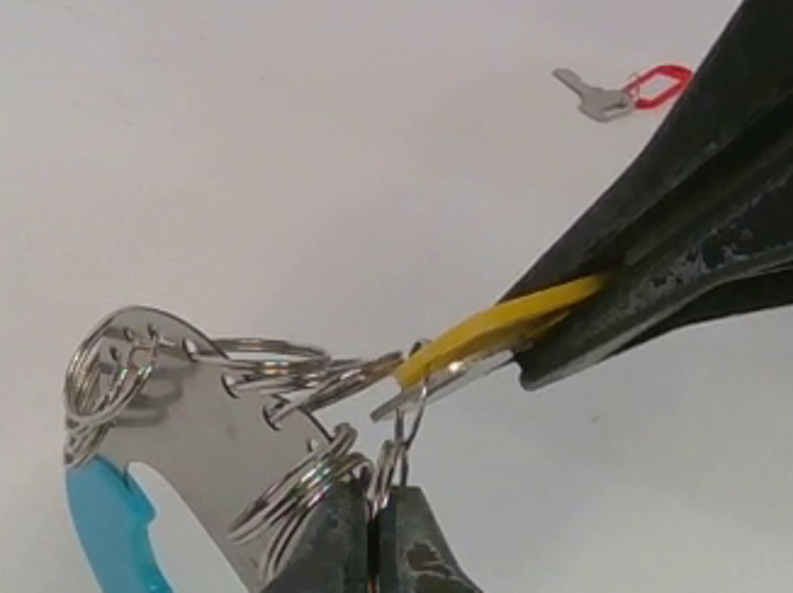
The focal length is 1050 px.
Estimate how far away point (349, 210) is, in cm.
46.0
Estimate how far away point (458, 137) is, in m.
0.502
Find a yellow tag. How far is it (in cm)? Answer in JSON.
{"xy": [507, 322], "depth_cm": 15.4}
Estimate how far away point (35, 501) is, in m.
0.342
